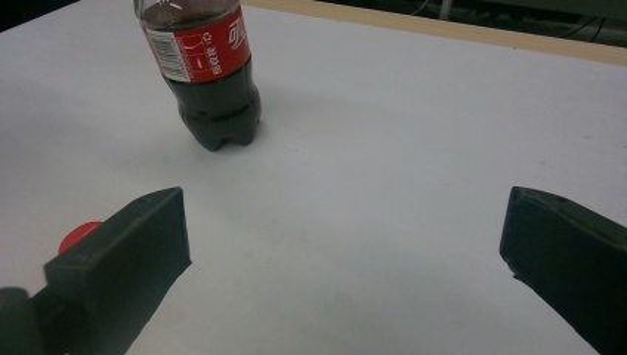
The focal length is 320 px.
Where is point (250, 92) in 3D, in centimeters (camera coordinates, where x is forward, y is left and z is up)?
(23.4, 4.5, 6.1)

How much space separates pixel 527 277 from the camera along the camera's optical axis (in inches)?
3.26

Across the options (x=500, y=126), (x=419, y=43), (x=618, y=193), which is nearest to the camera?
(x=618, y=193)

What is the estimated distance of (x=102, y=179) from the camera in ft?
0.794

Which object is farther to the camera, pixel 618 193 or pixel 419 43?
pixel 419 43

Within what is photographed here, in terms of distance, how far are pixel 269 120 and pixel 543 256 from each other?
230 millimetres

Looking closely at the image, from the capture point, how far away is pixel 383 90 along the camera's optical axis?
0.294 m

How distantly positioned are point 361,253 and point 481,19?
69.18 inches

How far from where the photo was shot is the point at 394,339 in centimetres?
15.7

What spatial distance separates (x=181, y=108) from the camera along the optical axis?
9.15 inches

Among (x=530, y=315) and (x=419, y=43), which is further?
(x=419, y=43)

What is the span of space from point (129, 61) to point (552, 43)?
19.01 inches

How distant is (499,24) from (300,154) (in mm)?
1720

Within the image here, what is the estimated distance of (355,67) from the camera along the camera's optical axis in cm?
32.5

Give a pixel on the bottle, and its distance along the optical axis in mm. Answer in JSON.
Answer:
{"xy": [206, 67], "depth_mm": 195}

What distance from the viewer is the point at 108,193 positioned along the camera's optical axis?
0.763 feet

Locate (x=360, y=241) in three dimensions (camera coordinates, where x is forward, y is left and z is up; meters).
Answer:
(0.194, -0.028, -0.039)

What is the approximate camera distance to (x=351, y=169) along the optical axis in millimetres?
233
